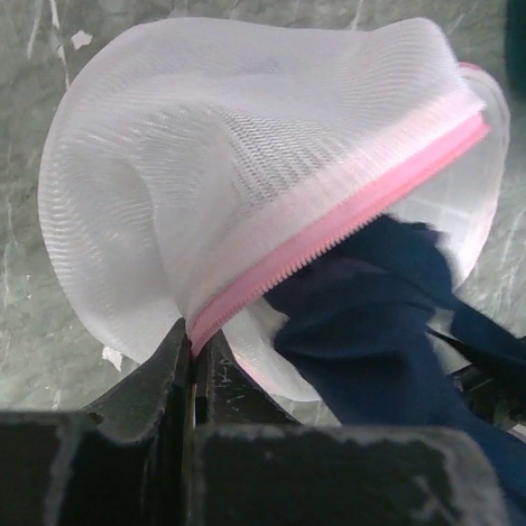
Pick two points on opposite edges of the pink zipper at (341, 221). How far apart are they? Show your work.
Physical size ≈ 8.6 cm
Endpoints: (189, 336), (481, 117)
Apparent size = √((481 − 189)² + (336 − 117)²) = 365 px
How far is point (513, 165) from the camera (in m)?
0.370
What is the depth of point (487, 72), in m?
0.328
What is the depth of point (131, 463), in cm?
4.4
